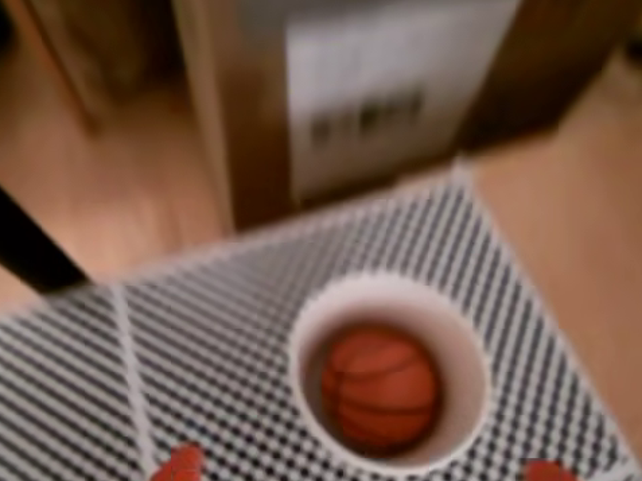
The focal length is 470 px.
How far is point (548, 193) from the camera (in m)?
0.348
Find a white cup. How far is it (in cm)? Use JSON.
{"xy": [396, 301], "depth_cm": 25.2}
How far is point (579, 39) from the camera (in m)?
0.499
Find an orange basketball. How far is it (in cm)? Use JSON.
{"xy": [381, 376], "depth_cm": 26.2}
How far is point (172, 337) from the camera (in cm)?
31.5
